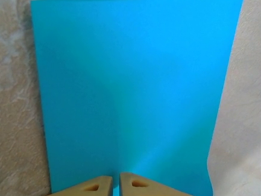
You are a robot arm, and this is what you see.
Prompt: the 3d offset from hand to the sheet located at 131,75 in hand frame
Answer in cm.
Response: Right by 0.6 centimeters / up by 4.4 centimeters / forward by 0.4 centimeters

